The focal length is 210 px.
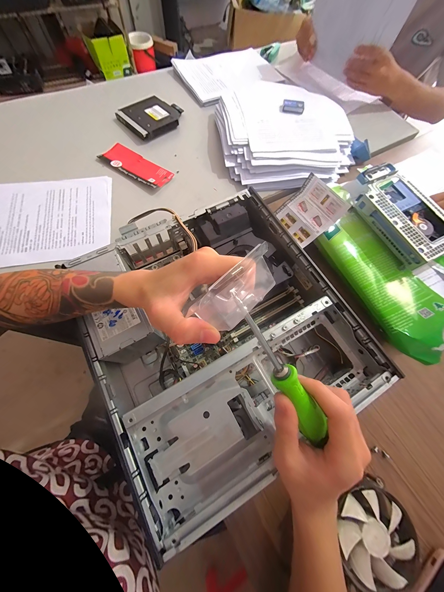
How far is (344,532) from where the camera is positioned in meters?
0.24

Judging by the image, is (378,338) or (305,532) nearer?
(305,532)

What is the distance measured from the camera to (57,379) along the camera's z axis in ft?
3.82

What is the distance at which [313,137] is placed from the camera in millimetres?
499

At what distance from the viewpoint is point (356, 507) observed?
0.806 ft

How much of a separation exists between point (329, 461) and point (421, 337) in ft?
0.91

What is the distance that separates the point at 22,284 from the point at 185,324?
0.22m

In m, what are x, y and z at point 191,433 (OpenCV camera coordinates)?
(-0.038, 0.170, 0.254)

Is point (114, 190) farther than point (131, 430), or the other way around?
point (114, 190)

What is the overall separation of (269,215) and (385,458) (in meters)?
0.42

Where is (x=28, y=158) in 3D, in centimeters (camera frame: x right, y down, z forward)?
(-53.3, -37.9, 56.7)

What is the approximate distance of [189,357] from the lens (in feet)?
1.14

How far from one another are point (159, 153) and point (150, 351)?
19.26 inches

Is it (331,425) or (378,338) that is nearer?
(331,425)

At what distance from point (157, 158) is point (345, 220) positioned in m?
0.46

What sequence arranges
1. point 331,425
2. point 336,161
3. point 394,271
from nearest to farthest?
point 331,425 < point 394,271 < point 336,161

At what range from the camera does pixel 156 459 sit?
24.3cm

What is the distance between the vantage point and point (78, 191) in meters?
0.46

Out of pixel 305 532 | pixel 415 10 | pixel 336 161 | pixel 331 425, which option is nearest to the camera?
pixel 331 425

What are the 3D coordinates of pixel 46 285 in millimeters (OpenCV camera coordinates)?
(-192, -11, 225)

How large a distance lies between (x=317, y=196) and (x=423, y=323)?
0.942 ft

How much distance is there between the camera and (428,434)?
0.33 metres

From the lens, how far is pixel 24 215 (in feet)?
1.42
